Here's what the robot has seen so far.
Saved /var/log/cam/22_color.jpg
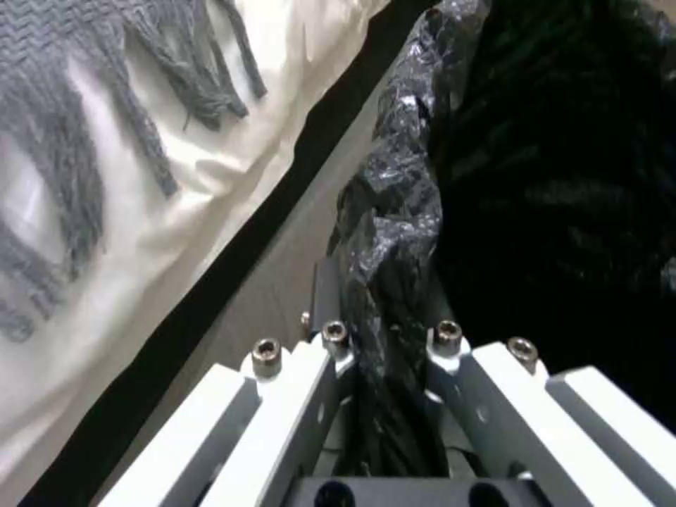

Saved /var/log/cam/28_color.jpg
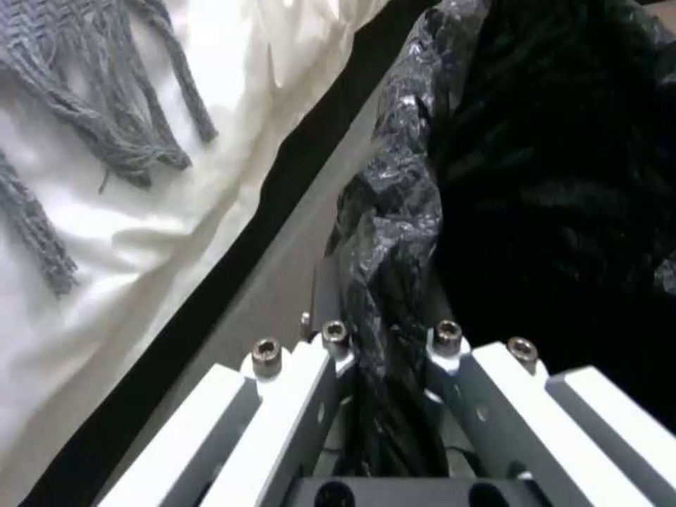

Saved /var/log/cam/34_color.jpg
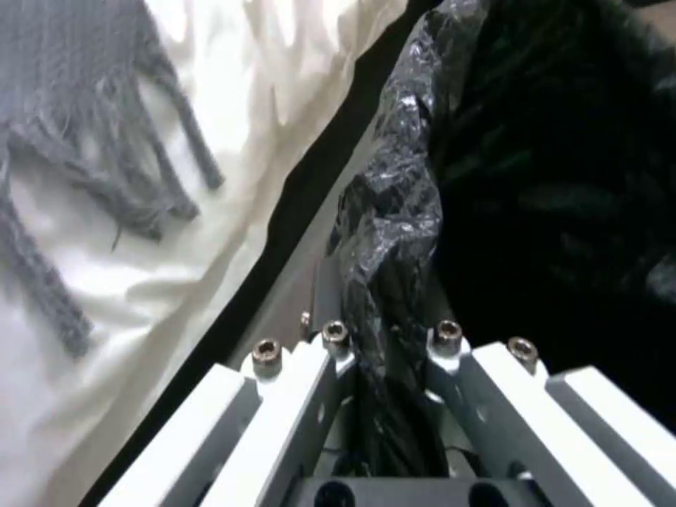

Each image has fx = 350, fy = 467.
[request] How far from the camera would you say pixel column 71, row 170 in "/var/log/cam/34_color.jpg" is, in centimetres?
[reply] 21.6 centimeters.
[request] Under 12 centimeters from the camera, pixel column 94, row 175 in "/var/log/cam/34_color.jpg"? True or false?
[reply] False.
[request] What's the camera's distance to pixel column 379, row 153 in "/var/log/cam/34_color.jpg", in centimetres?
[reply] 11.2 centimeters.
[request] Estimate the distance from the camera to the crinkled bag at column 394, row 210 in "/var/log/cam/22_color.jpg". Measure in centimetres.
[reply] 10.0 centimeters.
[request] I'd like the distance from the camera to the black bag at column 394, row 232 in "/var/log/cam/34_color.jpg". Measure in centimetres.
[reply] 9.7 centimeters.
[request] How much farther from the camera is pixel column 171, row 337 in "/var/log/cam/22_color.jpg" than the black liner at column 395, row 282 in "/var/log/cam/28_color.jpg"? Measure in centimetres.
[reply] 25.9 centimeters.
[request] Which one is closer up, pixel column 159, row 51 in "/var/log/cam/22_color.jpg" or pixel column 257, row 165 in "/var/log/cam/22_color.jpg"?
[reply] Pixel column 159, row 51 in "/var/log/cam/22_color.jpg".
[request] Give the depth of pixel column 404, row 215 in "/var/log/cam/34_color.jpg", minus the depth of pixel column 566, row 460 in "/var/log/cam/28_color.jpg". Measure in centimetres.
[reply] 4.6 centimeters.
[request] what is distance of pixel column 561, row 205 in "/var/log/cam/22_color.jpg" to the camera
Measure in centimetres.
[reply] 19.0 centimeters.
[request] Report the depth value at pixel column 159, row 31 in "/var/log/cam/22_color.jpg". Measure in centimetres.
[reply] 27.9 centimeters.
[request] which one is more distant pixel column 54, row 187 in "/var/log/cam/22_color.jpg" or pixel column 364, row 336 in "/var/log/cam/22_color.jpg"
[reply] Pixel column 54, row 187 in "/var/log/cam/22_color.jpg".
